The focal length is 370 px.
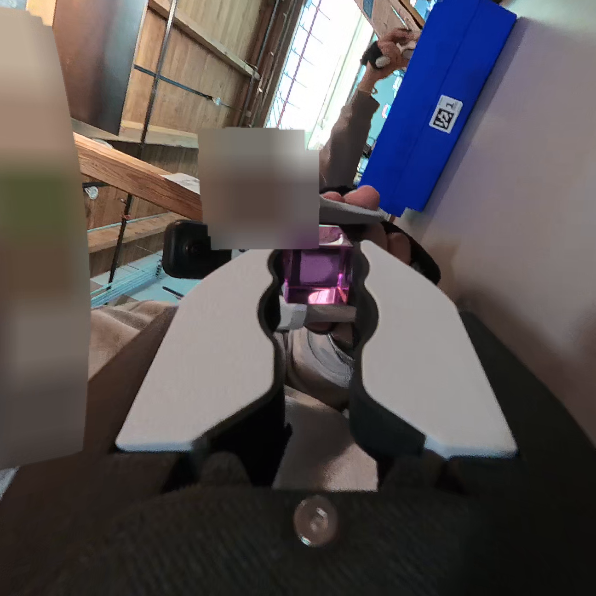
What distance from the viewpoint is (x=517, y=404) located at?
0.072 meters

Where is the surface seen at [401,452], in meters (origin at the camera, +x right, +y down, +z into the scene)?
(0.020, 0.028, 0.072)

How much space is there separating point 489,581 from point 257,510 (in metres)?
0.030

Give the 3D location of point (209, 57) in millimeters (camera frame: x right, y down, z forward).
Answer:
(-1185, -3256, 4777)

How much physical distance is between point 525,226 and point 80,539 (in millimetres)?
232

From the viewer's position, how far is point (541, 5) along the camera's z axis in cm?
33.2

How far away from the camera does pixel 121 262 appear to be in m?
4.829

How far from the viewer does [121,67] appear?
2152 millimetres

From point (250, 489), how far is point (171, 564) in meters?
0.012

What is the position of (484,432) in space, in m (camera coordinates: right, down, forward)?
(0.034, 0.024, 0.067)

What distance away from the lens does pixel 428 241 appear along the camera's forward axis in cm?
42.4

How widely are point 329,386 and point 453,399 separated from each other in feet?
1.109

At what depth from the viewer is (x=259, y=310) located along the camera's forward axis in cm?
9.6

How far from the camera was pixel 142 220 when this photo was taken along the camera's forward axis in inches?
198.40

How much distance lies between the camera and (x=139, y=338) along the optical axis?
8.8 cm

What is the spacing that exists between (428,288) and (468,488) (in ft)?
0.179

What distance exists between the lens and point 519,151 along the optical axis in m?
0.252
